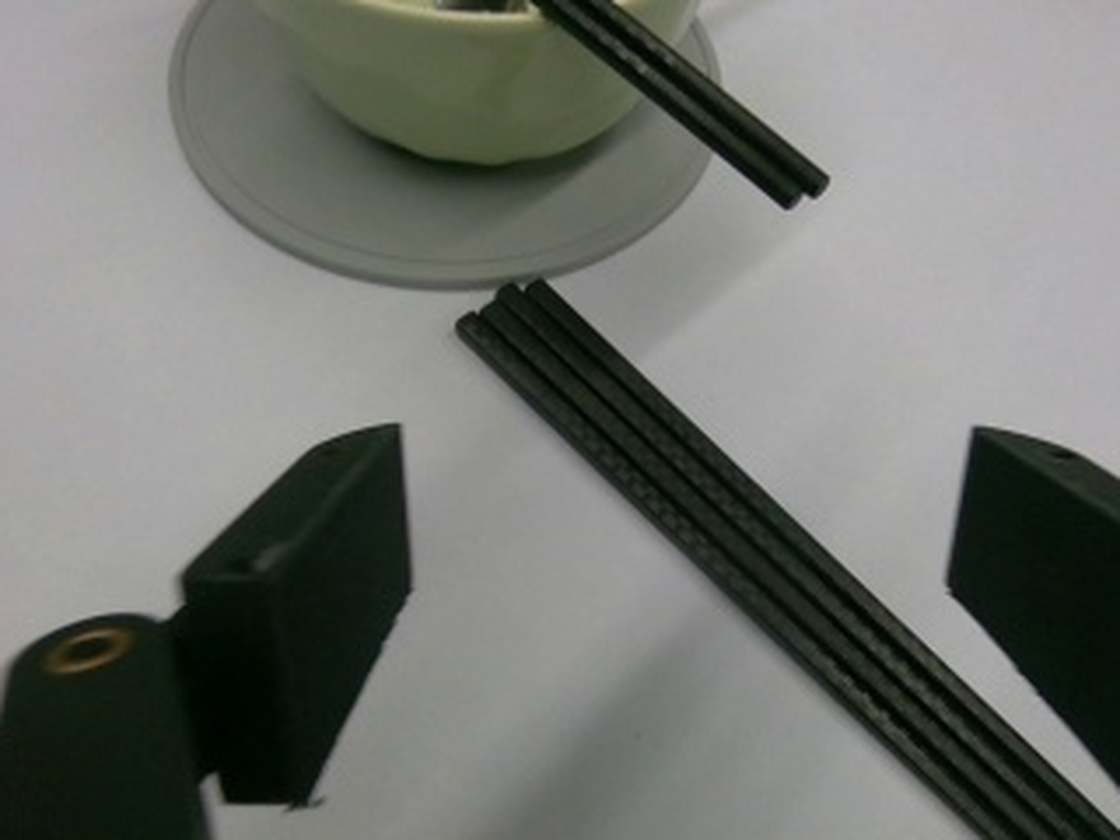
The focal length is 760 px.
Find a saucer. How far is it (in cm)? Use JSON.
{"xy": [390, 218], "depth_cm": 19.7}
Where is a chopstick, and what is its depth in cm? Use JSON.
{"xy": [754, 155], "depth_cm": 13.0}
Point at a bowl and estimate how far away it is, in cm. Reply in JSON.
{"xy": [470, 85], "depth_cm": 15.7}
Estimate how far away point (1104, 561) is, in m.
0.074
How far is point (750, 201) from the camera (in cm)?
21.8
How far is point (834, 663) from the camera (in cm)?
16.2
